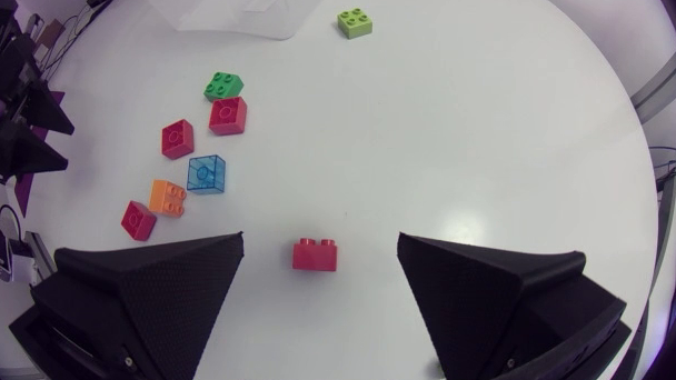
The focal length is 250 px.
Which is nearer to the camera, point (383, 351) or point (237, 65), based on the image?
point (383, 351)

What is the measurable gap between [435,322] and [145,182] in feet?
1.002

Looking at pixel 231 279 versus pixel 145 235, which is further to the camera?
pixel 145 235

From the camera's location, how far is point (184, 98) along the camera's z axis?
25.5 cm

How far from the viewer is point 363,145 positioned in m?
0.229

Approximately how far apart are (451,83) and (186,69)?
335 millimetres

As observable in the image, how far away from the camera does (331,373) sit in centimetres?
18.2

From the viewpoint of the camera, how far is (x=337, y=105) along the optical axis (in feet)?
0.786

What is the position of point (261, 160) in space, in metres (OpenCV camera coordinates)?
(-0.072, -0.027, 0.230)

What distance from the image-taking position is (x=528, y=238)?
0.653 feet

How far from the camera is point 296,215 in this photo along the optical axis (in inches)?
8.53

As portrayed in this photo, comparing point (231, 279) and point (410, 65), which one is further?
point (410, 65)

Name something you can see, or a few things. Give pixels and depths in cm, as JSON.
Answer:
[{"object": "blue brick", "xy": [208, 172], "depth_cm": 20.8}]

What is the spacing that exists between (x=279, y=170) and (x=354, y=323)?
0.152 meters

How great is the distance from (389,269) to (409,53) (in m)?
0.231

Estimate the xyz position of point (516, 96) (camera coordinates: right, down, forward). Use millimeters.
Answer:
(219, -109, 235)

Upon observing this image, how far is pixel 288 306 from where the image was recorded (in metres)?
0.199

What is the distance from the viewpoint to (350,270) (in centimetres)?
20.4
